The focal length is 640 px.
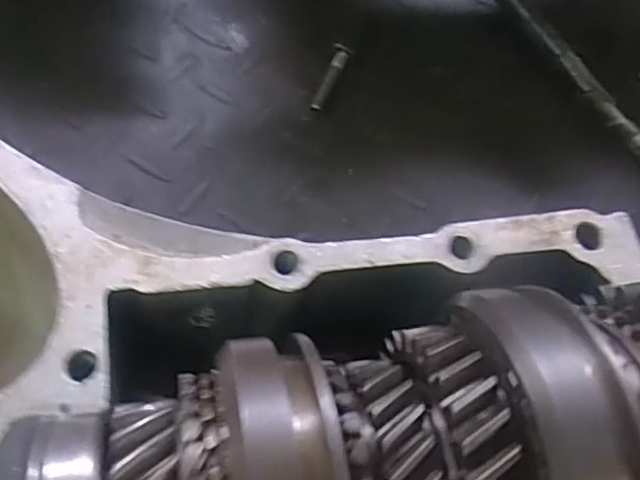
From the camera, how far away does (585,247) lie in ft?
0.66

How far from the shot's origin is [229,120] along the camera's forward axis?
0.34 m

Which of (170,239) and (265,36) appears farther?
(265,36)

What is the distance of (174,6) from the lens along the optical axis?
367mm

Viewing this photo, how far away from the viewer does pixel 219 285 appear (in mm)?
175

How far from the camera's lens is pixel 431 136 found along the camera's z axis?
339 mm

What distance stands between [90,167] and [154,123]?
41 mm

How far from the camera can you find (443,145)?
33.8cm

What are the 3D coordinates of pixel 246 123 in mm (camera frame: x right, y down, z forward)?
(-38, -61, 336)

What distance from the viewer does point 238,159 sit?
0.33 meters

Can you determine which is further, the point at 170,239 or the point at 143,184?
the point at 143,184

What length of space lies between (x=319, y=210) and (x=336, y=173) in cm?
2.3

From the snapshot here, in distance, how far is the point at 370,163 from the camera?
33.0 cm

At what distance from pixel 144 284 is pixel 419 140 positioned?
0.670ft

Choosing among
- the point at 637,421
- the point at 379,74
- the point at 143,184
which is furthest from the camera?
the point at 379,74

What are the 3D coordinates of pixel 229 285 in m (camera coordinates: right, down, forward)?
(-0.025, 0.012, 0.176)

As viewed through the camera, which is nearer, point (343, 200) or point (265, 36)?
point (343, 200)

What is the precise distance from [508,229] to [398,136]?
14.9 cm

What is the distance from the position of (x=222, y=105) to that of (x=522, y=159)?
15.9 cm

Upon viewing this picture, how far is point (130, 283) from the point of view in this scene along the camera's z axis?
0.17 metres

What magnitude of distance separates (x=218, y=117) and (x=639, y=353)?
0.794 feet

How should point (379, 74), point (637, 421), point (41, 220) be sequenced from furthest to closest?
point (379, 74) > point (41, 220) > point (637, 421)

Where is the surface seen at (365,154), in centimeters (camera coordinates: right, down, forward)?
(2.3, -4.4, 33.1)
